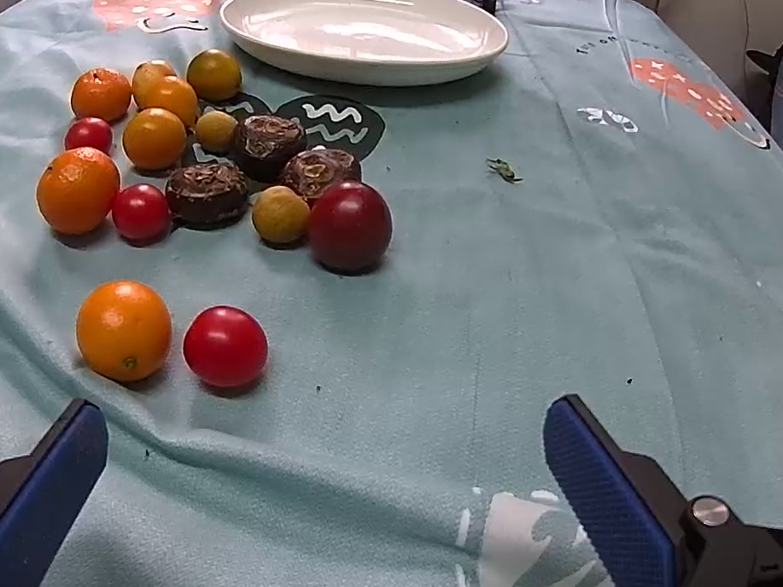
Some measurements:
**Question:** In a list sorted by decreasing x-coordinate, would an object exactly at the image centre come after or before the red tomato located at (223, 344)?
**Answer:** Before

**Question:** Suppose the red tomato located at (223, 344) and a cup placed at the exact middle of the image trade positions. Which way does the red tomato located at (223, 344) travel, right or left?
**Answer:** Right

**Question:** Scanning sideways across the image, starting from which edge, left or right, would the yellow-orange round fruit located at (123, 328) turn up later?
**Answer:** Right

